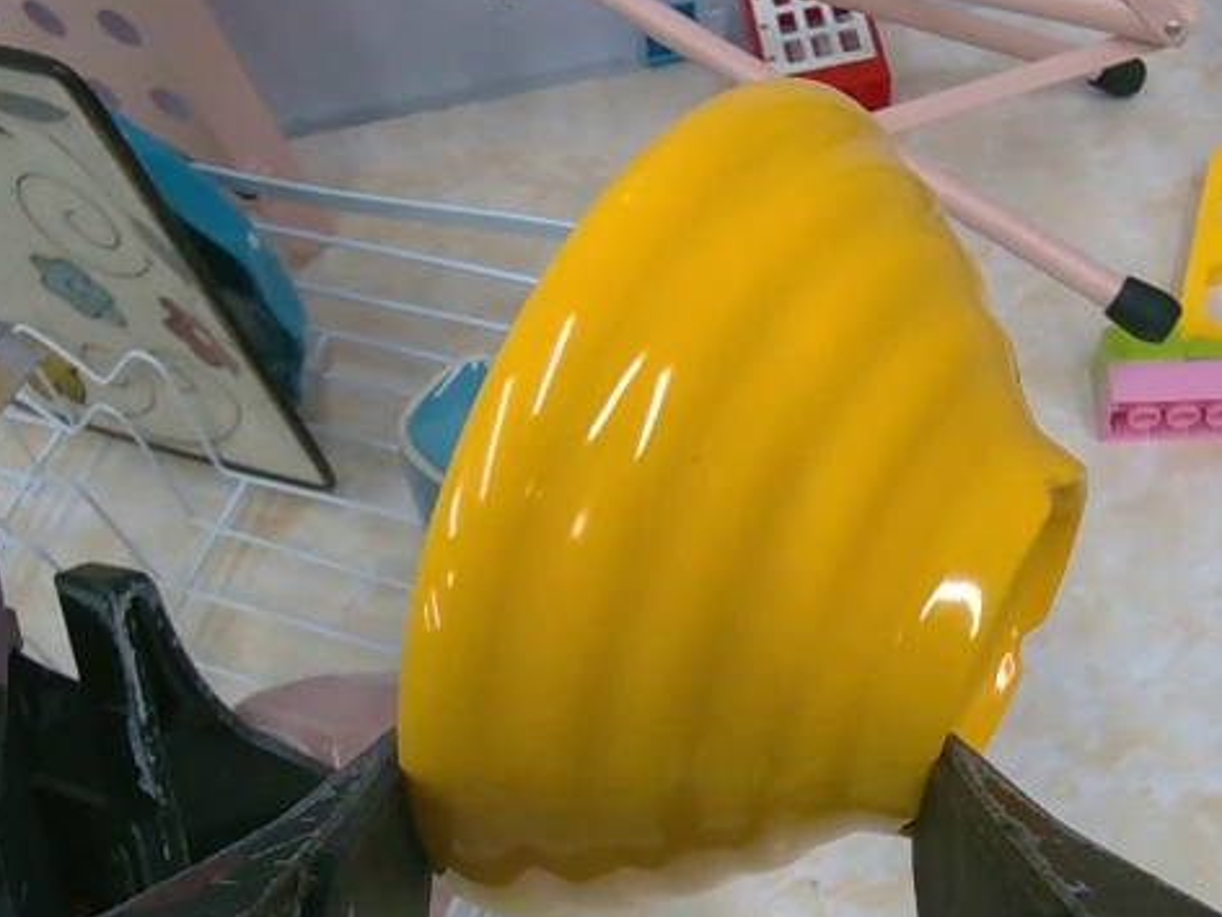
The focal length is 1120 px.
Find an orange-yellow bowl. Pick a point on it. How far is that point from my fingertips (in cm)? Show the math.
Where the fingertips would meet: pixel (682, 753), depth ≈ 14.9 cm
Orange-yellow bowl: pixel (728, 462), depth ≈ 11.4 cm
Forward = object depth − fingertip depth = 11.4 − 14.9 = -3.5 cm
Right of the fingertips ≈ 0.6 cm
Down from the fingertips ≈ -3.4 cm
Straight-line distance = √(forward² + right² + down²) = √((-3.5)² + 0.6² + (-3.4)²) = 4.9 cm
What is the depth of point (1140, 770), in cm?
42.9
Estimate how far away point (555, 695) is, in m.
0.116
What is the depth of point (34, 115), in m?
0.347
